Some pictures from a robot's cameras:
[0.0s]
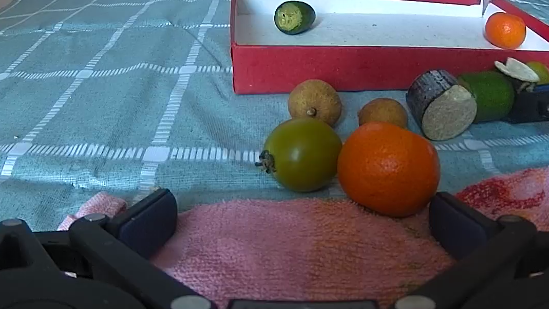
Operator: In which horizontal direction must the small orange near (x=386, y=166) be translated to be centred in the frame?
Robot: Left.
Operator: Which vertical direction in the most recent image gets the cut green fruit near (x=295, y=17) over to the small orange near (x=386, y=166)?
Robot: Down.
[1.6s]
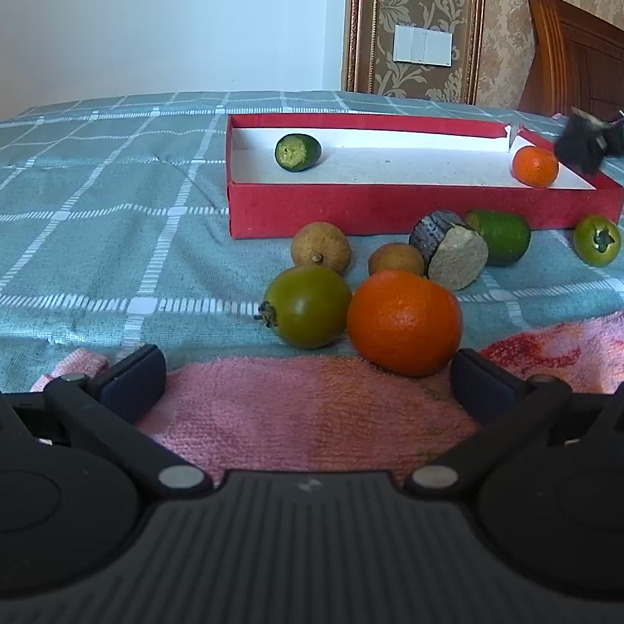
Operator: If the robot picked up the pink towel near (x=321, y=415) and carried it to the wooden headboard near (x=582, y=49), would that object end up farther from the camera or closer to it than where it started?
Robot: Farther.
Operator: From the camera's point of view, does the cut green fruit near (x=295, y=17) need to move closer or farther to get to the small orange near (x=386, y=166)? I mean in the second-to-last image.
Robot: Closer.
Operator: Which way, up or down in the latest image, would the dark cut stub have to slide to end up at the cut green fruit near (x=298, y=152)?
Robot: Up.
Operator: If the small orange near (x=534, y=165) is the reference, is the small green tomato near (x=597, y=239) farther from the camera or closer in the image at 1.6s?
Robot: Closer.
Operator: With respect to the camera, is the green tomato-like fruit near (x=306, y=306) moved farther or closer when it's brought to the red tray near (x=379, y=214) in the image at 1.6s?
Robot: Farther.
